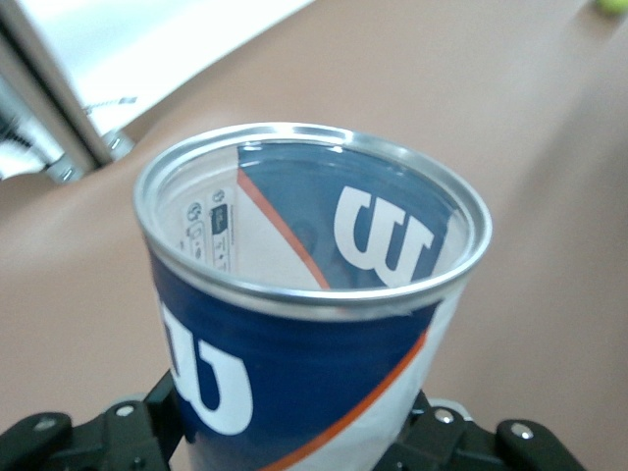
tip-to-can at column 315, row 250 offset: right 1.0 cm; up 5.6 cm; forward 1.4 cm
